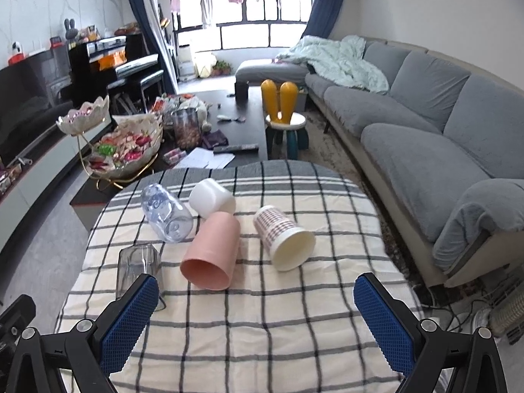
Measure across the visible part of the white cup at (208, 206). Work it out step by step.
Real size ≈ 6.6 cm
Opposite edges: (201, 217), (223, 187)
Size in the image = √((223 - 201)² + (217 - 187)²) = 37 px
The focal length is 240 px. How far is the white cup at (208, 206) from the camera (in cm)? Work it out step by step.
Depth = focal length × real size / size in the image = 240 × 6.6 / 37 = 42.8 cm
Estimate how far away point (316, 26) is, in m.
2.393
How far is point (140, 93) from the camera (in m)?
2.192
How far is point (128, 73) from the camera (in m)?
1.915
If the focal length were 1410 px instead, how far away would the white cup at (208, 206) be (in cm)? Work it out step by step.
Depth = focal length × real size / size in the image = 1410 × 6.6 / 37 = 251.5 cm
